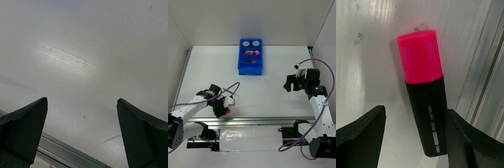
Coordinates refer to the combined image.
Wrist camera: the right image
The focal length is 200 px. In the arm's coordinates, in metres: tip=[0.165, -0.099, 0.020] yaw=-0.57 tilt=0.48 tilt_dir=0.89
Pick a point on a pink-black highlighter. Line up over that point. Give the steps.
Pink-black highlighter: pixel (424, 97)
Spot straight below the gripper: (413, 109)
Error right in the image ≈ 0.008 m
Error up in the image ≈ 0.010 m
Image right, in the arm's axes = (cos(yaw), sin(yaw)) = (cos(-0.57), sin(-0.57)) = (0.842, -0.540)
Image up, in the arm's axes = (-sin(yaw), cos(yaw)) = (0.540, 0.842)
Move = error right × image right + error up × image up = 0.008 × (0.842, -0.540) + 0.010 × (0.540, 0.842) = (0.012, 0.004) m
Target = tip + move = (0.165, -0.099) + (0.012, 0.004) = (0.177, -0.095) m
Distance to move = √(0.012² + 0.004²) = 0.013 m
Lined up before the move (within 0.02 m)? 0.013 < 0.02, so yes
